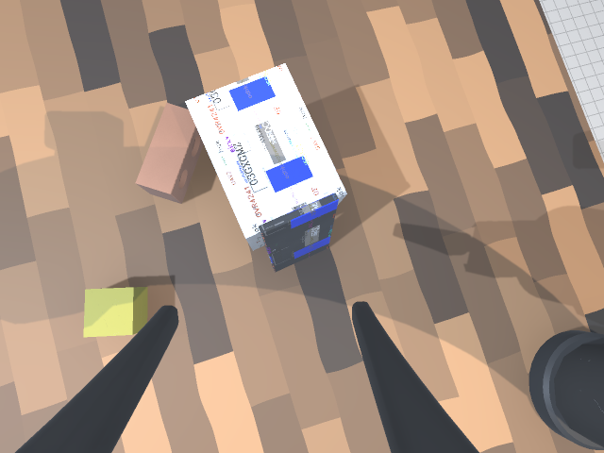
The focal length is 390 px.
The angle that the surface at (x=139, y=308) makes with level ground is 90°.
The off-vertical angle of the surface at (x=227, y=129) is 90°.
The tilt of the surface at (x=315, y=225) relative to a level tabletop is 78°.
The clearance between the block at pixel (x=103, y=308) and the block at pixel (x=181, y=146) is 0.072 m.
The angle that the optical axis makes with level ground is 81°.
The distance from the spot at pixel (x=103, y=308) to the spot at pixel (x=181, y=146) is 0.129 m.
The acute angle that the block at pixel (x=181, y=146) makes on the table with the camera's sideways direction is 73°.
